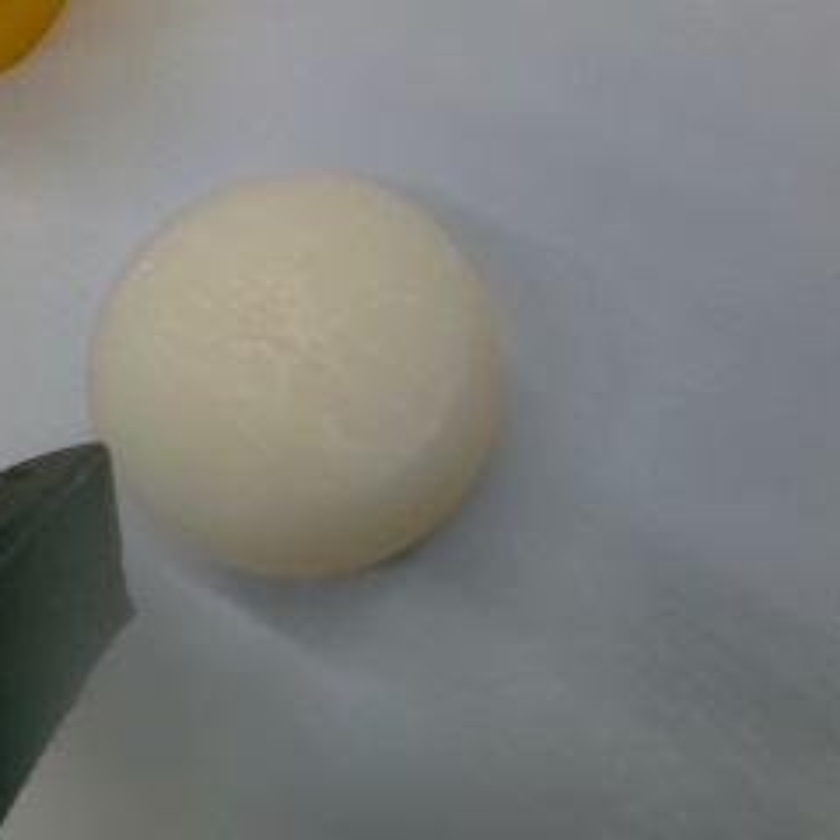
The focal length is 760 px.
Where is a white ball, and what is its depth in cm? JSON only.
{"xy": [299, 372], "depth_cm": 11.3}
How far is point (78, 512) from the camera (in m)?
0.08
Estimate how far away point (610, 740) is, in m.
0.13
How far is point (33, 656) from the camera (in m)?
0.07
